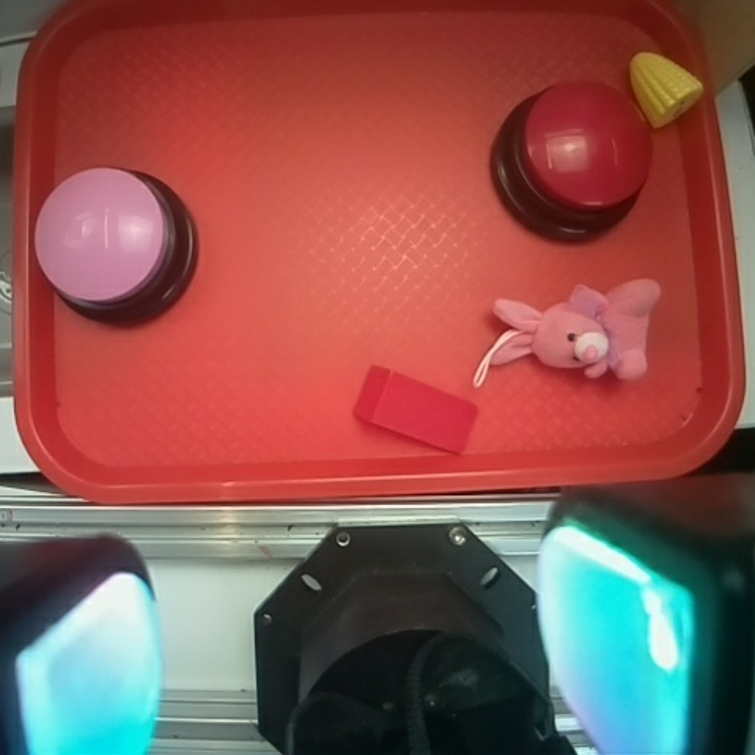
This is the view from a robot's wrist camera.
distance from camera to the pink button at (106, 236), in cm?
25.9
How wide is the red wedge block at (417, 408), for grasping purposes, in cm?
3.2
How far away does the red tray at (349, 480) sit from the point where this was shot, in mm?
280
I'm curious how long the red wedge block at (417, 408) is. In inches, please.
2.6
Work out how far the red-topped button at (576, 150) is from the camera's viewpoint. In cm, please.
26.4
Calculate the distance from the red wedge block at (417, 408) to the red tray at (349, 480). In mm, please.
53
